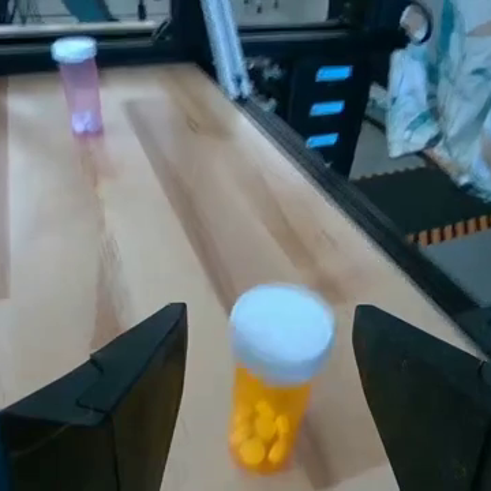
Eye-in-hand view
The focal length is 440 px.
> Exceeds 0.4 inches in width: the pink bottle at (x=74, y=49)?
yep
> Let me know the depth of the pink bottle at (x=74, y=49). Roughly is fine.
11 inches.
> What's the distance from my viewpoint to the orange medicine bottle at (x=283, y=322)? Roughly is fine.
Its depth is about 4 inches.
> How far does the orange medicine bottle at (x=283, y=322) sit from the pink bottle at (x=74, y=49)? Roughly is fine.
My estimate is 10 inches.
